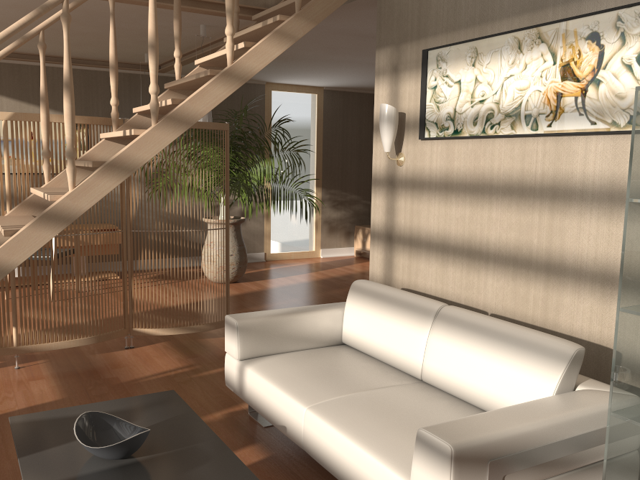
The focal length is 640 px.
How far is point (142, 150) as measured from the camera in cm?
331

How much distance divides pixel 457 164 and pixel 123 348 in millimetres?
2779

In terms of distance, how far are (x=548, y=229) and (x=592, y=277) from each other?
0.98ft

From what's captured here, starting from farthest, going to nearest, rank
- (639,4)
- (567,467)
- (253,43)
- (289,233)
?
(289,233), (253,43), (639,4), (567,467)

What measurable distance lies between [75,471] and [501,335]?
1.66 meters

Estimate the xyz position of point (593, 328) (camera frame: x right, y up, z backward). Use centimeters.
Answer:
(115, -37, -267)

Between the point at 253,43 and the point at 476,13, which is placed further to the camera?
the point at 253,43

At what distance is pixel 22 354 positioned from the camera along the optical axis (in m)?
4.45

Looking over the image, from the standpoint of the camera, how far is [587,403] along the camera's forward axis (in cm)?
215

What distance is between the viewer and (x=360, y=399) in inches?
104

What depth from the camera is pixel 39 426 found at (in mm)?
2552

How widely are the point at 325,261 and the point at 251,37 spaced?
4898 mm

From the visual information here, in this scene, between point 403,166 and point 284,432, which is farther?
point 403,166

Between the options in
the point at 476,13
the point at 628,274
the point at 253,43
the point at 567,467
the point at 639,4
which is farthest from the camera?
the point at 253,43

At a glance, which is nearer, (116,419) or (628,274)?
(628,274)

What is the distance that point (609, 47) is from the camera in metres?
2.54

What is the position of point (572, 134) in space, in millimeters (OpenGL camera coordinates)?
(1069, 448, -2697)

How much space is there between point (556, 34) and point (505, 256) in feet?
3.38

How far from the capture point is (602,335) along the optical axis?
8.65 ft

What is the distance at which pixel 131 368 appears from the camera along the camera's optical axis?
4200 millimetres

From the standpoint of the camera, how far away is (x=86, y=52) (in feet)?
22.3

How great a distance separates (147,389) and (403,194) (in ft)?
6.32

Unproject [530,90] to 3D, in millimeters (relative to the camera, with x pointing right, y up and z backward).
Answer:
(953, 678, -2894)
